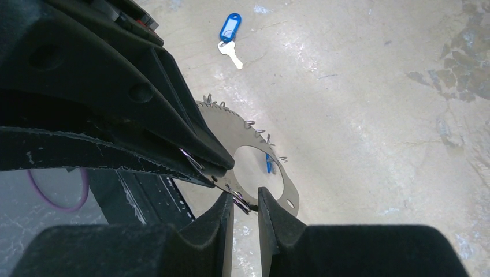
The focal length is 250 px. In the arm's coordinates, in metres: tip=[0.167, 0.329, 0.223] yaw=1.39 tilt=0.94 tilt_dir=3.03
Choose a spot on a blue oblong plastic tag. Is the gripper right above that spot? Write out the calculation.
Blue oblong plastic tag: at (233, 19)
Spot straight below the gripper: (261, 177)
Offset right in the image ≈ -0.041 m
Offset up in the image ≈ 0.235 m
Image right, in the arm's axes = (cos(yaw), sin(yaw)) = (cos(1.39), sin(1.39)) = (0.180, 0.984)
Image up, in the arm's axes = (-sin(yaw), cos(yaw)) = (-0.984, 0.180)
Move = offset right * image right + offset up * image up = -0.041 * (0.180, 0.984) + 0.235 * (-0.984, 0.180) = (-0.239, 0.002) m
Target = tip + move = (0.167, 0.329) + (-0.239, 0.002) = (-0.072, 0.331) m
Distance to move = sqrt((-0.239)^2 + 0.002^2) = 0.239 m
Lined up (within 0.02 m)? 0.239 >= 0.02, so no
